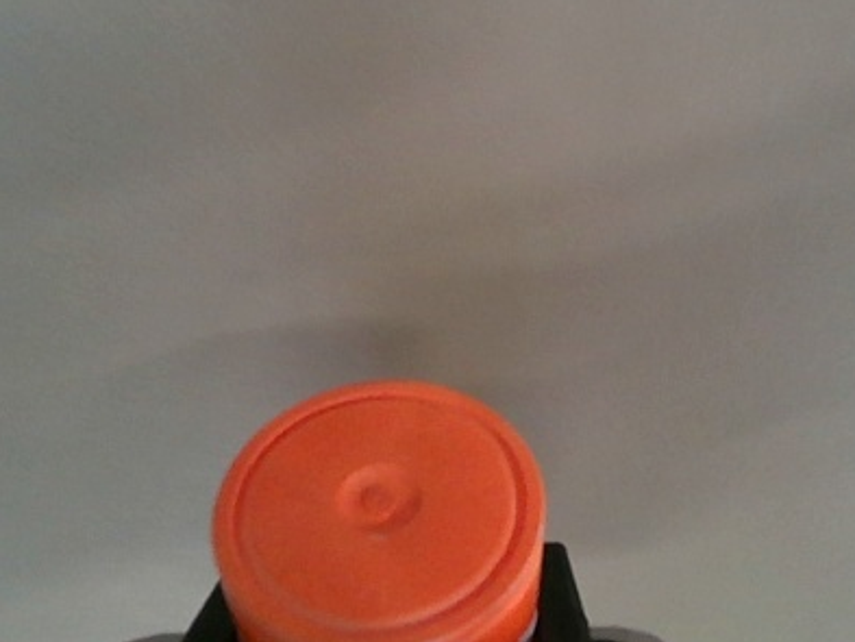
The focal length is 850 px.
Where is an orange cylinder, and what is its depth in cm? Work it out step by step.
Position in the image: (377, 523)
Edge pixels: (222, 582), (538, 582)
Size in pixels = 538 - 222 = 316 px
Real size ~ 4.2 cm
Depth = focal length * real size / size in pixels = 850 * 4.2 / 316 = 11.3 cm
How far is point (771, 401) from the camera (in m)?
0.19
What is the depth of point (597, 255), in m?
0.16
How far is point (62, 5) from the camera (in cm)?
13.2
